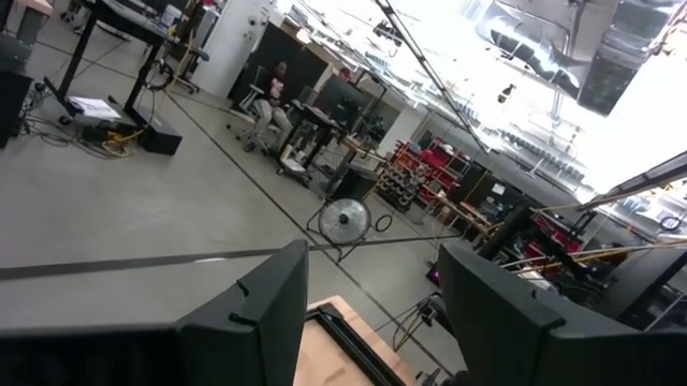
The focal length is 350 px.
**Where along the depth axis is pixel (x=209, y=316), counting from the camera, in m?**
0.06

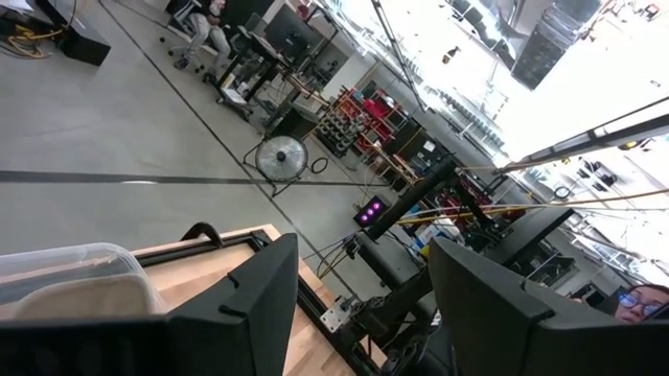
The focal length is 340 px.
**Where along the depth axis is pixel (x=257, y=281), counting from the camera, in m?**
0.07

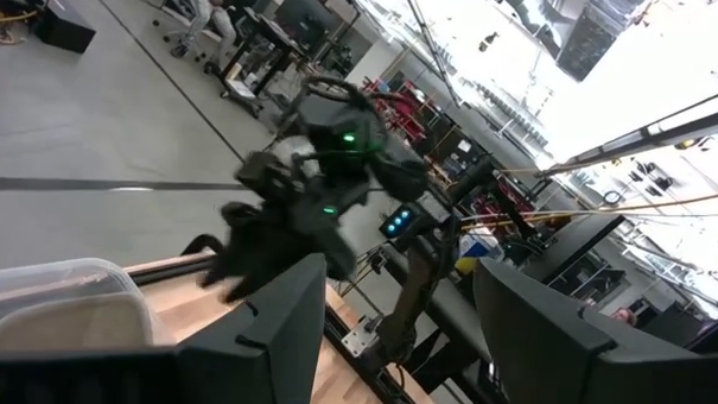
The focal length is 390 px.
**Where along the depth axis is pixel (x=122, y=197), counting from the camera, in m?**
1.76

